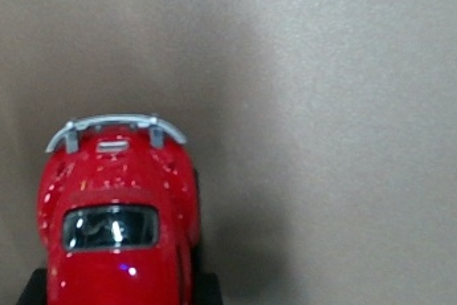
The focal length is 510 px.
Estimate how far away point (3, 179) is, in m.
0.161
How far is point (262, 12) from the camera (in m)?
0.147
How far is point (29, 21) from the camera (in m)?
0.151
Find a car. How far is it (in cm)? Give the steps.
Location: (119, 199)
Edges: (48, 273), (191, 273)
Size in pixels = 191 - 48 = 143 px
True size: about 3.7 cm
Distance from the camera = focal length * true size / size in pixels = 510 * 3.7 / 143 = 13.2 cm
